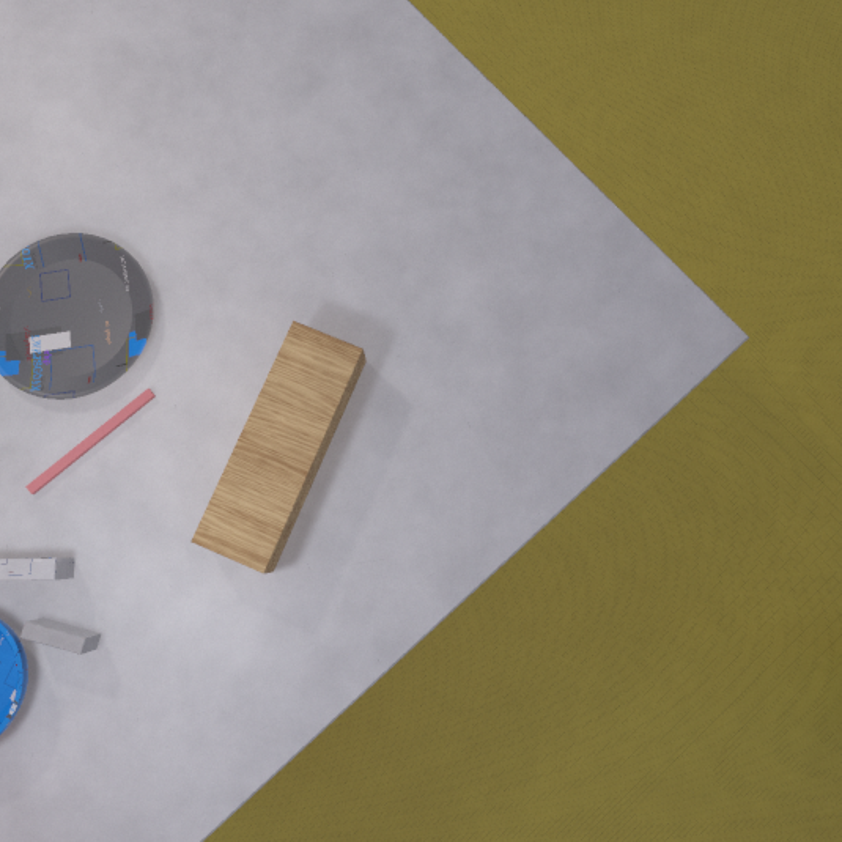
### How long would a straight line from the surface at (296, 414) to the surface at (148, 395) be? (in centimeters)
16.4 centimetres

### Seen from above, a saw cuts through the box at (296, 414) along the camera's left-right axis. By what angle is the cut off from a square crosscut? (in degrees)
18 deg

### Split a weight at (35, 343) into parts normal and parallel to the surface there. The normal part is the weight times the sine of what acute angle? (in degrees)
90 deg

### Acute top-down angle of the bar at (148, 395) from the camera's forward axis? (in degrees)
45 deg

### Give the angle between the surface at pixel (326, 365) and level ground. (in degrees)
0 deg

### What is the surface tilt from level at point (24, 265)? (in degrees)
23 deg

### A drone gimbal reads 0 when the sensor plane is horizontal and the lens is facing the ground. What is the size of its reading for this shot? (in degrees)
9 deg

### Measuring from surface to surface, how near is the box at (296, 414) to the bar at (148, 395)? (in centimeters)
10.9 centimetres

